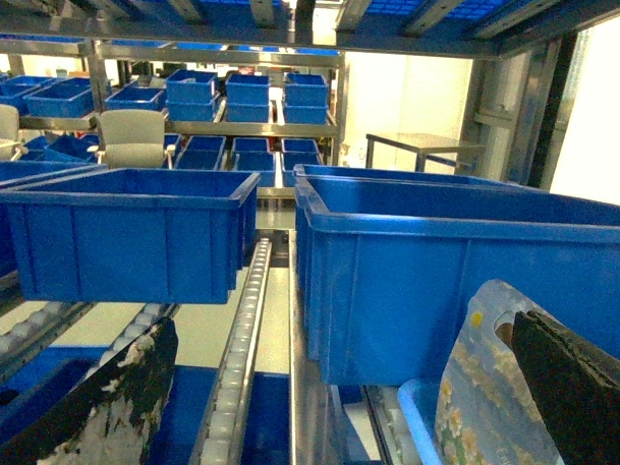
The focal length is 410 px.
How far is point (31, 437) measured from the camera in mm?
63

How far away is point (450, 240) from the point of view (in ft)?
1.20

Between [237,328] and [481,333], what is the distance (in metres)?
0.37

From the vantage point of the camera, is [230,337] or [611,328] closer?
[611,328]

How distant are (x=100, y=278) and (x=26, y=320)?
0.11 m

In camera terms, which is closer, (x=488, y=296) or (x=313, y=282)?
(x=488, y=296)

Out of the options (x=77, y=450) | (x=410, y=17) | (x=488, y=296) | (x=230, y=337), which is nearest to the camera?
(x=77, y=450)

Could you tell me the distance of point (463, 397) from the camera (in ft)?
0.98

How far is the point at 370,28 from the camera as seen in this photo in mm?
886

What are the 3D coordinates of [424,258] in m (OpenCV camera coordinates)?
(0.104, 0.024, 0.370)

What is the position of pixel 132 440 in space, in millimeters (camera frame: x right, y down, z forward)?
(-35, 41, 80)

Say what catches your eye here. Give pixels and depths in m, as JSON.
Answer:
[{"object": "bag", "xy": [483, 392], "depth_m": 0.280}, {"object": "conveyor rollers", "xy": [238, 361], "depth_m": 0.491}]

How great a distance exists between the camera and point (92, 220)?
0.59 m

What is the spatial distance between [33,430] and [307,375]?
1.217ft

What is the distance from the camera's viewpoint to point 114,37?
879 mm

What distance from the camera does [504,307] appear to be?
28.3 centimetres

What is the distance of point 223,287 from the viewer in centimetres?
63.7

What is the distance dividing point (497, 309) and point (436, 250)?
92 millimetres
